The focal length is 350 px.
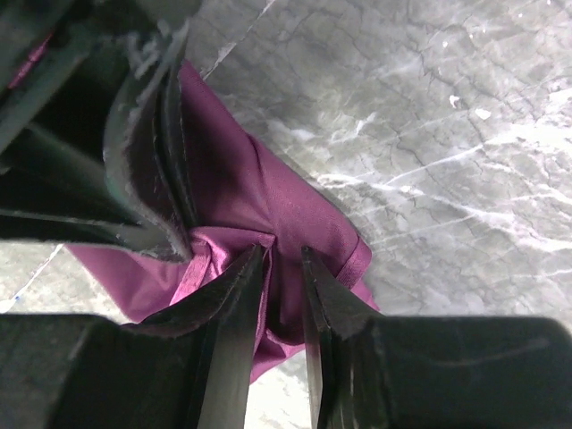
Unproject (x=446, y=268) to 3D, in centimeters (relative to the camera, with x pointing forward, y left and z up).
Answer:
(14.8, -6.5, -2.4)

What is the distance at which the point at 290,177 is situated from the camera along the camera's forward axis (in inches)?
5.53

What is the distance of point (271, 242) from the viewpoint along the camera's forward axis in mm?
147

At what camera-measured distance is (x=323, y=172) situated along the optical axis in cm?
14.1

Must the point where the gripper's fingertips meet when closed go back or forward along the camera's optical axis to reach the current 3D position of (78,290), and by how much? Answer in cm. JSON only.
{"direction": "forward", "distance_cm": 3.7}

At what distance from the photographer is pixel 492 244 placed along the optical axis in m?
0.14

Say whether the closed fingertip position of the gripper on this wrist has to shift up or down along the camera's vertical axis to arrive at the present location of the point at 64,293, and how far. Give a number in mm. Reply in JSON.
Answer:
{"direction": "down", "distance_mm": 26}

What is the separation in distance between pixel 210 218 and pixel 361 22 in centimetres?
9.4

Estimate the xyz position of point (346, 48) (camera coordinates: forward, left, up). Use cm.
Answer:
(12.3, -1.9, 5.8)

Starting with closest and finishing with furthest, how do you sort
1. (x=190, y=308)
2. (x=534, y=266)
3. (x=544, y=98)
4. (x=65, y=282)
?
1. (x=190, y=308)
2. (x=544, y=98)
3. (x=534, y=266)
4. (x=65, y=282)

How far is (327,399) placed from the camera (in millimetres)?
65

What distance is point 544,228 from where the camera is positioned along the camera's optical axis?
0.443 ft

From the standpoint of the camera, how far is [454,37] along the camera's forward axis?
117mm

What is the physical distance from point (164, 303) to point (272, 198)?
7.0cm

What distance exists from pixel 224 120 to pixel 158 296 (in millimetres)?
85

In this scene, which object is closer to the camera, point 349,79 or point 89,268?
point 349,79

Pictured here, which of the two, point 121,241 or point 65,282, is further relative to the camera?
point 65,282

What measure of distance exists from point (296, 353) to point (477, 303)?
8.4 centimetres

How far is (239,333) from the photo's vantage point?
0.10 metres

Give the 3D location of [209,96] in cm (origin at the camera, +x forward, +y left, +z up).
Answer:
(13.0, 3.1, 4.3)

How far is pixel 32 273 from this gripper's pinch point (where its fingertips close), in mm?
140

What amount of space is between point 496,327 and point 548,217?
0.419 feet

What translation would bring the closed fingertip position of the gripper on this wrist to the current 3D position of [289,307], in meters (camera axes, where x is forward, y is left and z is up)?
(0.007, -0.004, -0.024)

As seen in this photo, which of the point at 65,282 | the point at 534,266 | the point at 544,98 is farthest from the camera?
the point at 65,282

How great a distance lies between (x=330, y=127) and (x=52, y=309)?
0.599 ft

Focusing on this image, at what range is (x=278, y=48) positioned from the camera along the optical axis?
126mm
